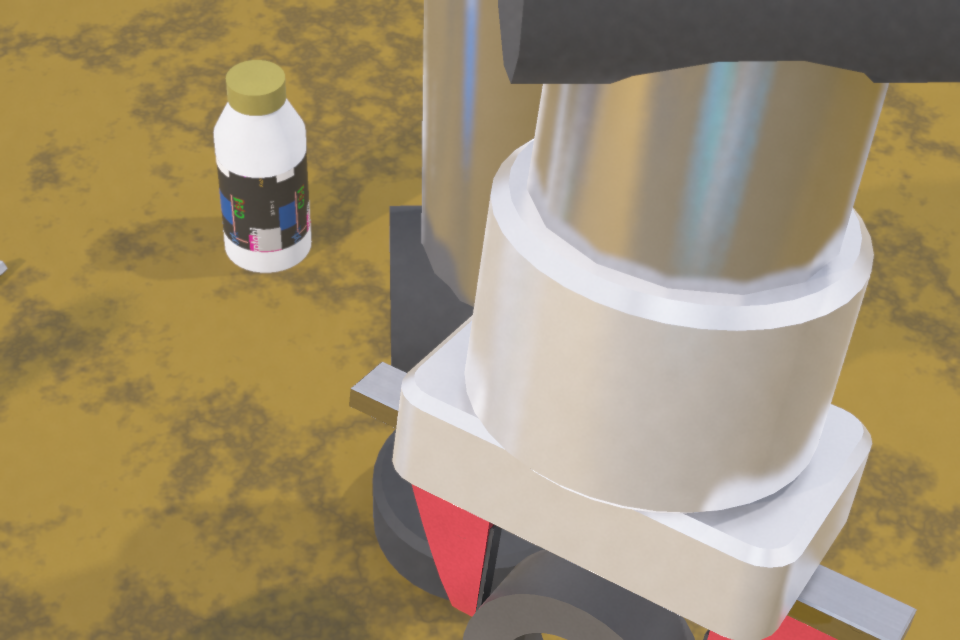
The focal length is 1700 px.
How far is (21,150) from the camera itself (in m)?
0.99

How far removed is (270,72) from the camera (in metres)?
0.87

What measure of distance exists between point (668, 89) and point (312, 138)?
0.75 metres

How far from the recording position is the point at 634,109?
0.28 meters

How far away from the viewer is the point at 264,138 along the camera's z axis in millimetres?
868

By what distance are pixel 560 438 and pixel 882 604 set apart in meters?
0.08

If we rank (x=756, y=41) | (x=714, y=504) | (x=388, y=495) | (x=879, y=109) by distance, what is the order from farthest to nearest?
(x=388, y=495) → (x=714, y=504) → (x=879, y=109) → (x=756, y=41)

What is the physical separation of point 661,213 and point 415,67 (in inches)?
31.07

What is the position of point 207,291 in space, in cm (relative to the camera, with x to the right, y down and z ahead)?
(-14.7, -1.5, 91.6)

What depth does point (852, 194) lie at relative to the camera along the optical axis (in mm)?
303

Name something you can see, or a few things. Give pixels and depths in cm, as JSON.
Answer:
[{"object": "bottle", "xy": [262, 171], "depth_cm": 87.7}]

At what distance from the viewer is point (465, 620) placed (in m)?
0.77

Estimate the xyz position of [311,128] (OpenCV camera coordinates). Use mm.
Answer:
(-101, -114, 1017)

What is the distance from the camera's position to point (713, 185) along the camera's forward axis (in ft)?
0.93

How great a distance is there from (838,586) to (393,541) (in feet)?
1.45

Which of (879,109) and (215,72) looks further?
(215,72)

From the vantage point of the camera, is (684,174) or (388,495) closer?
(684,174)

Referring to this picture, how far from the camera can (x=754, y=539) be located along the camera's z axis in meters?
0.32
